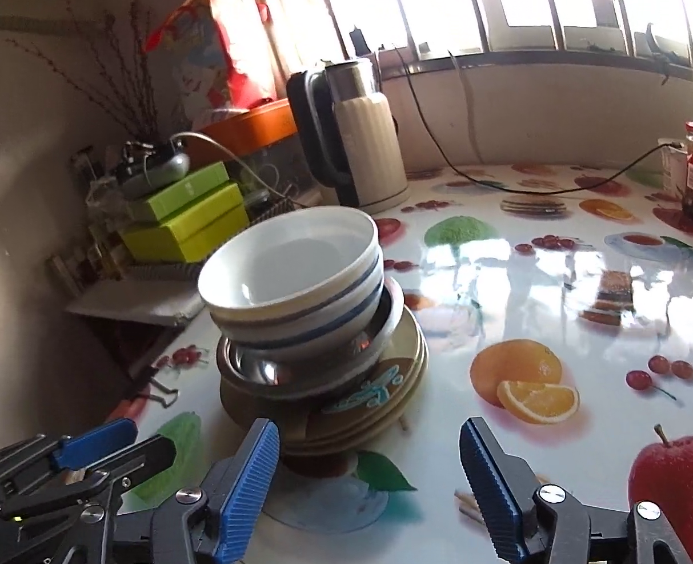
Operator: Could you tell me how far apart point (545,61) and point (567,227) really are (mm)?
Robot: 365 mm
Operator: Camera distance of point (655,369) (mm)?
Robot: 166 mm
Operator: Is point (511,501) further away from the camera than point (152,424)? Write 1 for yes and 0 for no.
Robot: 0
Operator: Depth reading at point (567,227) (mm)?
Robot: 347 mm
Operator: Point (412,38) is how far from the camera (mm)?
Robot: 553 mm
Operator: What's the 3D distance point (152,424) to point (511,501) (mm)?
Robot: 312 mm
